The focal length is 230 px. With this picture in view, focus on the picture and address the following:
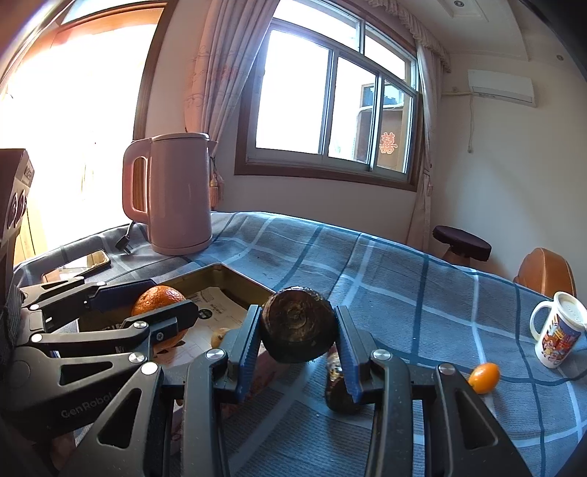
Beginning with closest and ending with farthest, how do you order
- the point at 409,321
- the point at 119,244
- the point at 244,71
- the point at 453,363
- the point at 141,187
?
the point at 453,363 < the point at 409,321 < the point at 119,244 < the point at 244,71 < the point at 141,187

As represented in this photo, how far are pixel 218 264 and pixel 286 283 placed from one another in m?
0.109

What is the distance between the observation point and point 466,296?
28.5 centimetres

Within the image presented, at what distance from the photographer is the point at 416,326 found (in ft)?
0.853

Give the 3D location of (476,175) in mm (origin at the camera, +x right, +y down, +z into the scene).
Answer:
(1850, -786, 1652)

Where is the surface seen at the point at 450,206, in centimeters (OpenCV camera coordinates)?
(166.7, -50.1, 198.3)

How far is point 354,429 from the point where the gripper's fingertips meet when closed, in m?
0.113

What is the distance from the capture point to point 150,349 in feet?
0.268

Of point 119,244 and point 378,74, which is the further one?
point 378,74

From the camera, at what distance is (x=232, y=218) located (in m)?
0.498

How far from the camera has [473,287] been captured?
0.944 feet

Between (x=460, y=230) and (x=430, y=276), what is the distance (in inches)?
79.52

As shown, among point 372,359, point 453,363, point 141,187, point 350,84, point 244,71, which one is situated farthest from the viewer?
point 350,84

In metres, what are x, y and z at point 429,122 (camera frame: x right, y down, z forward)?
(1.305, -1.279, 1.651)

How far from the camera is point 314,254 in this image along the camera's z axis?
38.2cm

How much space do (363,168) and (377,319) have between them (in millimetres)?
1651

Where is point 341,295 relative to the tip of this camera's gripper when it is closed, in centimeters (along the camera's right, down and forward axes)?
(6.2, 2.2, 17.2)

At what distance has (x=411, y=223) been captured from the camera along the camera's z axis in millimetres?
2159

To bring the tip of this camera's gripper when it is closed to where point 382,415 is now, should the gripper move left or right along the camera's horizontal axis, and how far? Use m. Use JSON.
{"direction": "right", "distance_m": 0.023}

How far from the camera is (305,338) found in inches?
3.92

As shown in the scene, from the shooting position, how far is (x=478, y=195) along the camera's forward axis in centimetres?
168.1

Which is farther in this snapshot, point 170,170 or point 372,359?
point 170,170

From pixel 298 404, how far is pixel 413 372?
0.129m

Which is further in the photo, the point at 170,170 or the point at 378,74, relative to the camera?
the point at 378,74

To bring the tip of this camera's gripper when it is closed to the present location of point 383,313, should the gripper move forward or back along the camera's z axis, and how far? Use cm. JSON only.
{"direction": "forward", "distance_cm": 15.3}

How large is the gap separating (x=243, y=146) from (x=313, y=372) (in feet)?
3.759

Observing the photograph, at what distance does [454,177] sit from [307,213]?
69.30 inches
